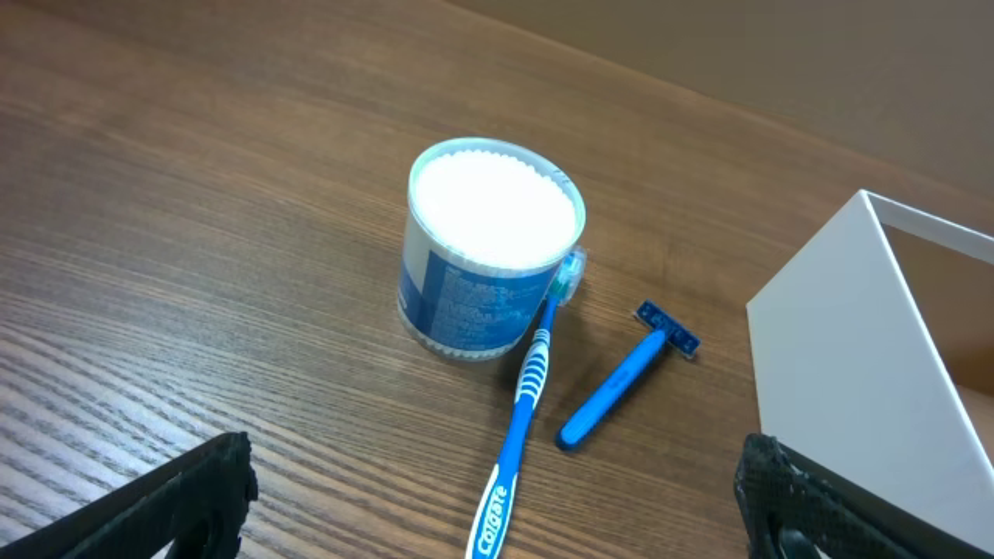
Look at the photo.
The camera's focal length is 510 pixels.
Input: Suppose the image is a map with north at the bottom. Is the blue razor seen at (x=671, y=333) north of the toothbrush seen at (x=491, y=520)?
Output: no
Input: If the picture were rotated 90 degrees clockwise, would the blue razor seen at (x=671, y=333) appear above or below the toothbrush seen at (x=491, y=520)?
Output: below
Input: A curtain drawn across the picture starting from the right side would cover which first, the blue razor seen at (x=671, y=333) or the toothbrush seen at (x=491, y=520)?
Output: the blue razor
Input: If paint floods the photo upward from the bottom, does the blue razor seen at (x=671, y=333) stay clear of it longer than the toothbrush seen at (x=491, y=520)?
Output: yes
